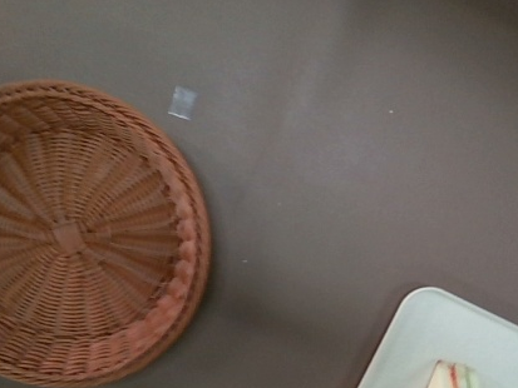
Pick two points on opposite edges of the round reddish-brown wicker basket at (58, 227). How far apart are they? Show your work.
True span ≈ 29.0 cm
Opposite edges: (58, 81), (58, 386)
Apparent span = 386 - 81 = 305 px
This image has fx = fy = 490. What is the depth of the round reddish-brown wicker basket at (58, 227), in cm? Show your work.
Distance = focal length * true span / apparent span = 490 * 29.0 / 305 = 46.6 cm
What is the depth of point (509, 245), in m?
0.538
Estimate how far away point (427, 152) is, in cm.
52.1
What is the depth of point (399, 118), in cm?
51.5
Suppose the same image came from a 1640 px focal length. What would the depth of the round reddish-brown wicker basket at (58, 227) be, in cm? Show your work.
Distance = focal length * true span / apparent span = 1640 * 29.0 / 305 = 155.9 cm
